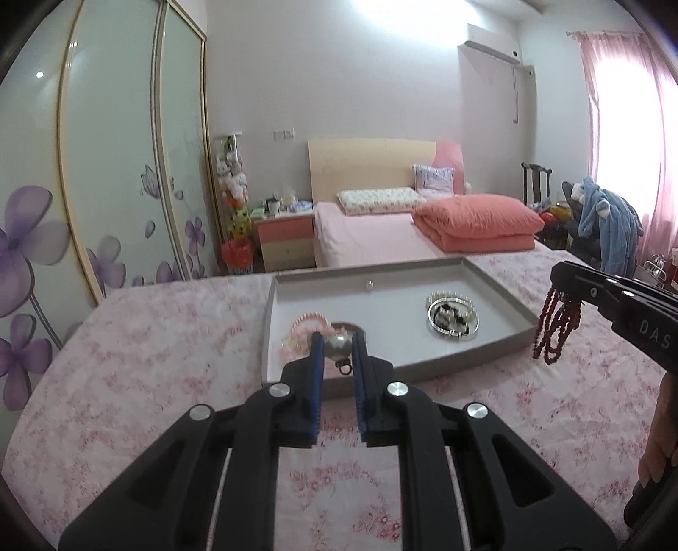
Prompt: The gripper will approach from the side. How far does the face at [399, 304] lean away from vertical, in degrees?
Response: 89

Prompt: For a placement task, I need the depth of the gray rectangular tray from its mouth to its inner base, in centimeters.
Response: 3

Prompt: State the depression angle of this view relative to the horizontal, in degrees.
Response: 27

